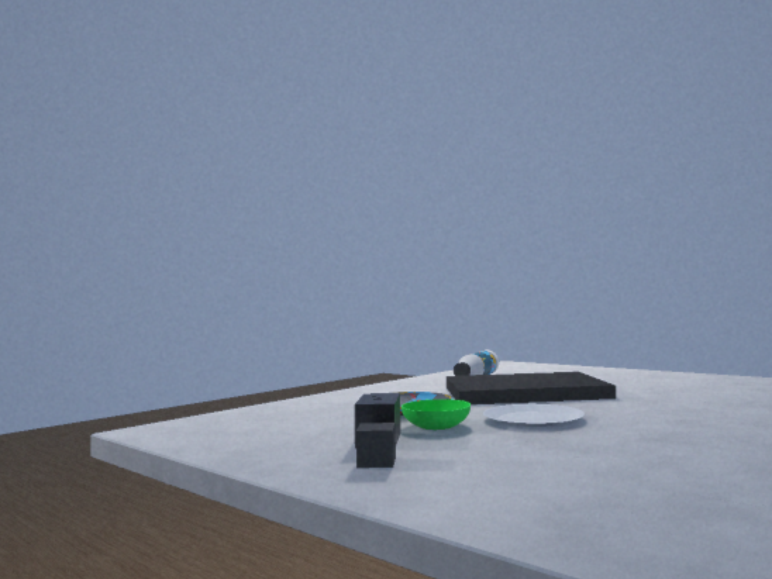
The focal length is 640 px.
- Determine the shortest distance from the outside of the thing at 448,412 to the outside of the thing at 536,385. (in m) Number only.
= 0.105
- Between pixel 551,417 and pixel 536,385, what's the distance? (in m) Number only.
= 0.158
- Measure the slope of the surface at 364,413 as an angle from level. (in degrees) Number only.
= 90
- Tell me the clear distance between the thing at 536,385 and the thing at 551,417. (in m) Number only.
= 0.060
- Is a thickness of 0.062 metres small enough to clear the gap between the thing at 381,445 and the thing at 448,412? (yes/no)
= yes
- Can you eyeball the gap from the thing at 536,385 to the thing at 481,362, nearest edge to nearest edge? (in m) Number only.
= 0.030
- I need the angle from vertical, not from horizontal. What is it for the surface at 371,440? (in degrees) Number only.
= 0
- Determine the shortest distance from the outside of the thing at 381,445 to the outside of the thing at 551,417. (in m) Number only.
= 0.179
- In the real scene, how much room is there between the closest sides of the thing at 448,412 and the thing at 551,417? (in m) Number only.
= 0.024
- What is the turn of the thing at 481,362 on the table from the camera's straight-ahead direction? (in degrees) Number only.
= 29
